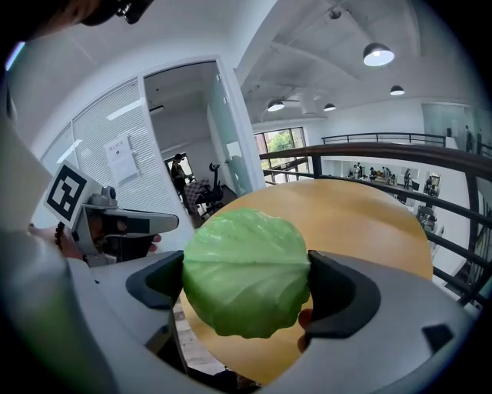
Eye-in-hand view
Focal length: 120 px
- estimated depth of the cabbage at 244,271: 7.4 centimetres
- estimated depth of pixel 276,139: 518.1 centimetres
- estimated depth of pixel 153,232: 13.2 centimetres
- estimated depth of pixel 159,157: 101.6 centimetres
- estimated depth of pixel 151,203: 107.8 centimetres
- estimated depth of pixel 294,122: 469.1 centimetres
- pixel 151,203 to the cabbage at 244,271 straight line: 144.5 centimetres
